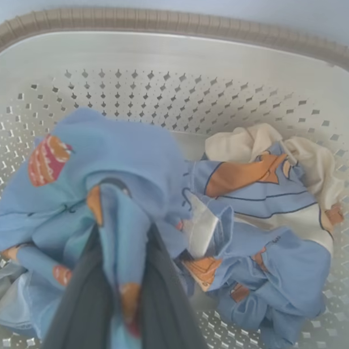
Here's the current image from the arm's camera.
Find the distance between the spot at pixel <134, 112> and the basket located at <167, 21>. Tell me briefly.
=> Just about 0.109 metres.
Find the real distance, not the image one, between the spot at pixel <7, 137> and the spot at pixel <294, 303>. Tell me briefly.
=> I'd say 0.230 metres.
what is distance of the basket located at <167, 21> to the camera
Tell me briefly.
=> It's roughly 0.163 metres from the lens.
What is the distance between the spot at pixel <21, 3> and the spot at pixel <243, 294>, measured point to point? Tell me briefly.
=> It comes to 0.238 metres.
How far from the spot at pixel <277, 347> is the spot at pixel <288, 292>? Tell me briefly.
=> Around 0.045 metres, point to point.
